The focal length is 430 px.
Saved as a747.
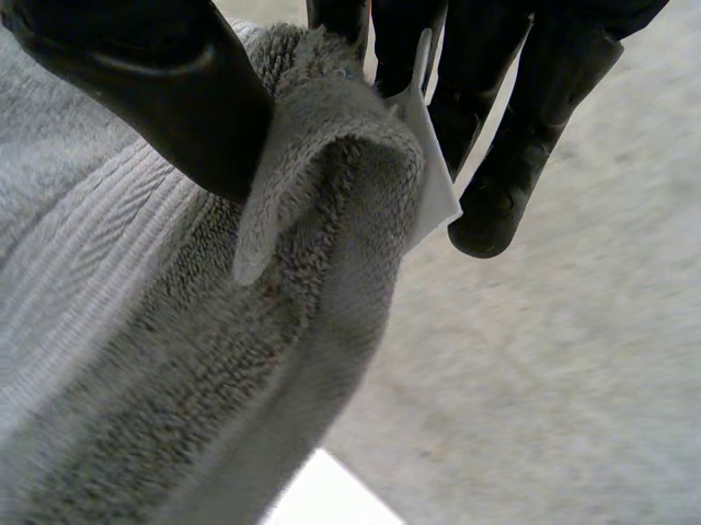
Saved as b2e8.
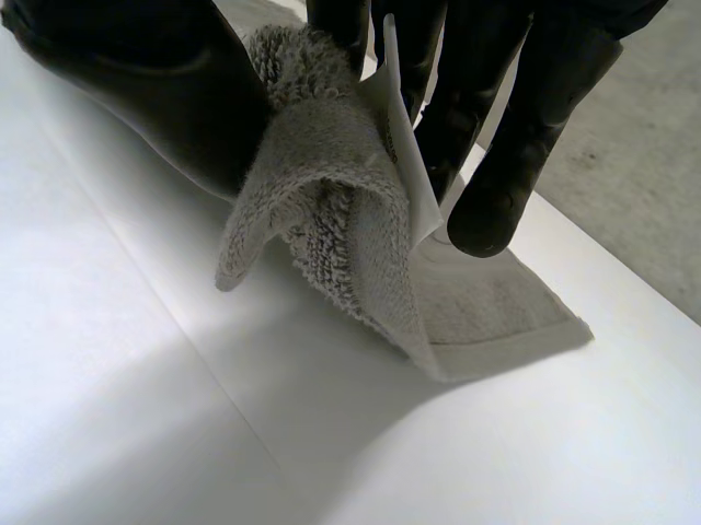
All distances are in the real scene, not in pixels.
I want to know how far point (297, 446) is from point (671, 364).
Approximately 40.6 cm
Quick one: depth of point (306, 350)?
Approximately 21.2 cm
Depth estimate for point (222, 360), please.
Approximately 18.9 cm
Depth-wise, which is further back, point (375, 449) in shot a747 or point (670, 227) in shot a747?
Point (375, 449) in shot a747
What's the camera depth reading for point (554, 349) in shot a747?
Approximately 58.1 cm
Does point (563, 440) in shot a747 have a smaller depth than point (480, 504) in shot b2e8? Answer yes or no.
No
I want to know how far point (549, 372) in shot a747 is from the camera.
Approximately 58.3 cm
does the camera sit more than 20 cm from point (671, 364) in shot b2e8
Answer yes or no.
Yes
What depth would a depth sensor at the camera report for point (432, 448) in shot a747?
Approximately 63.9 cm
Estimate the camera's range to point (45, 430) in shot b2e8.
Approximately 14.6 cm
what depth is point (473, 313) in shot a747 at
Approximately 61.4 cm
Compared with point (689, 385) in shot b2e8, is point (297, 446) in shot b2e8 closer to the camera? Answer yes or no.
Yes
